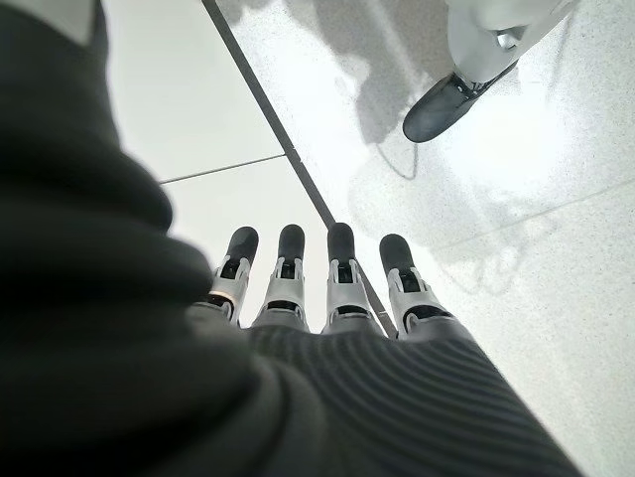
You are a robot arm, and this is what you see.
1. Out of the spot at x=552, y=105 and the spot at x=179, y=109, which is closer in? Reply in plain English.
Of the spot at x=179, y=109 and the spot at x=552, y=105, the one nearer the lens is the spot at x=179, y=109.
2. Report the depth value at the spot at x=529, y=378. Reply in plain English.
By my estimate, the spot at x=529, y=378 is 21.3 inches from the camera.
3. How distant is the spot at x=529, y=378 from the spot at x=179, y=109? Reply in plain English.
A string stretched from the spot at x=179, y=109 to the spot at x=529, y=378 would measure 28.9 inches.
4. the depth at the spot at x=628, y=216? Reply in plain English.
By my estimate, the spot at x=628, y=216 is 16.5 inches from the camera.
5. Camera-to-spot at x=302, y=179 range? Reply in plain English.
The camera sees the spot at x=302, y=179 at a depth of 21.4 inches.
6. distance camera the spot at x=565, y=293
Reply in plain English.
Looking through the camera, the spot at x=565, y=293 is about 19.1 inches away.
